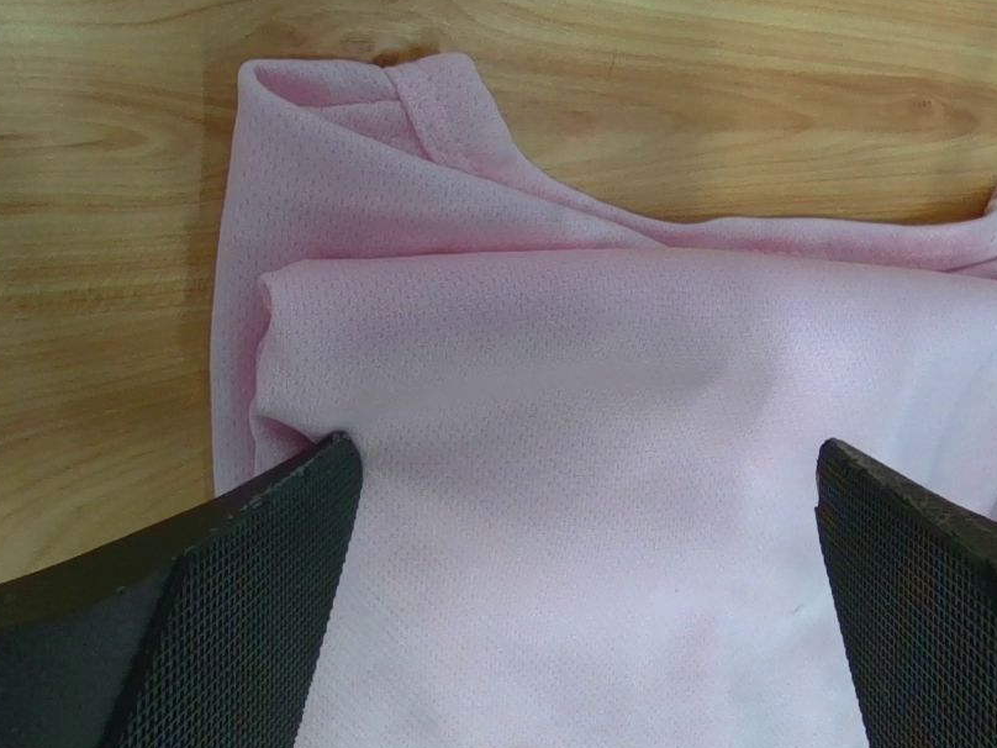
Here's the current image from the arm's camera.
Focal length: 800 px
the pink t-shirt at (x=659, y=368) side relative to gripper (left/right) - right
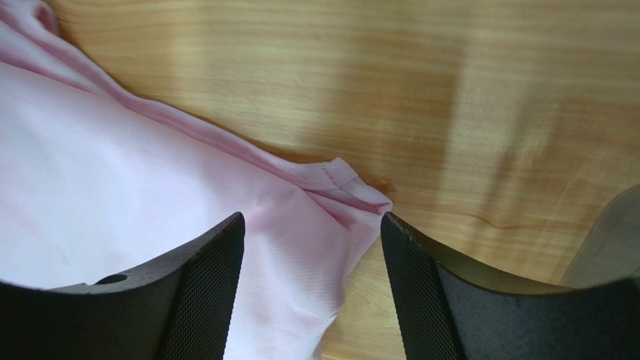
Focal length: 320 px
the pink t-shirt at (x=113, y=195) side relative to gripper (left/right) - left
